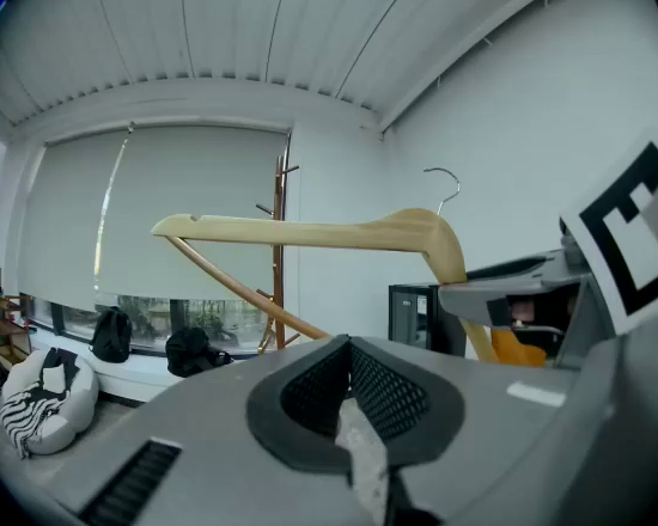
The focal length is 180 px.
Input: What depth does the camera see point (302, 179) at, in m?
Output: 1.4 m.
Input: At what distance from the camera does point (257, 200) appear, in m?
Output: 1.5 m.
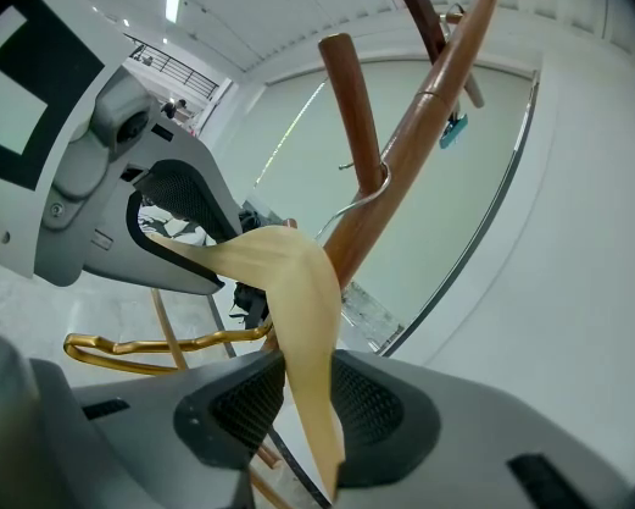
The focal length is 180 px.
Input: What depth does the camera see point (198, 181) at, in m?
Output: 0.1 m.
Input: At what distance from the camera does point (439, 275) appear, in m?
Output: 0.7 m.
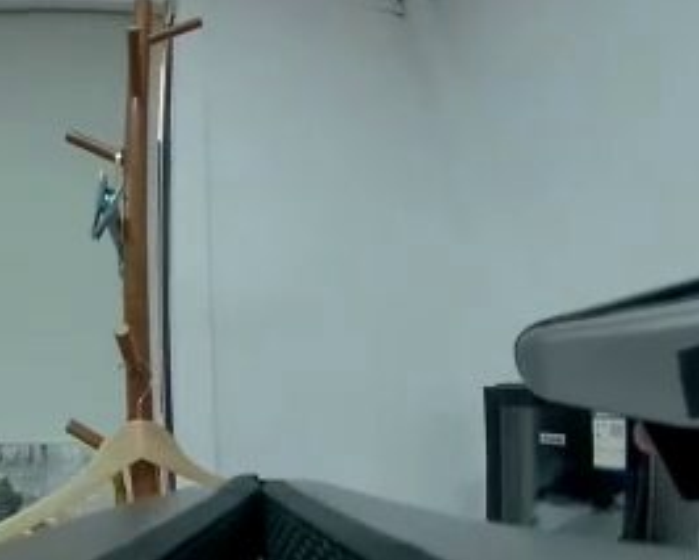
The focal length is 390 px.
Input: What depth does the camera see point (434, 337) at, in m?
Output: 1.3 m.
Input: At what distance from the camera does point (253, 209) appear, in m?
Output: 1.1 m.
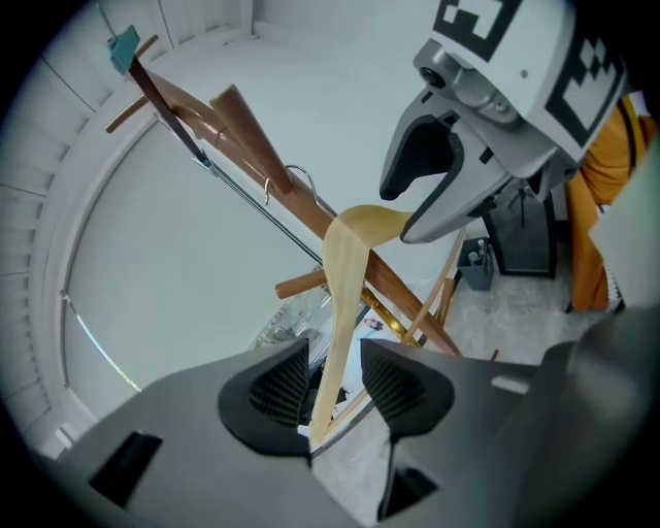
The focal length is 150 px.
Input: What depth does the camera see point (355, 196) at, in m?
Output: 0.8 m.
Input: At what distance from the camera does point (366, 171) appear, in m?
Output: 0.8 m.
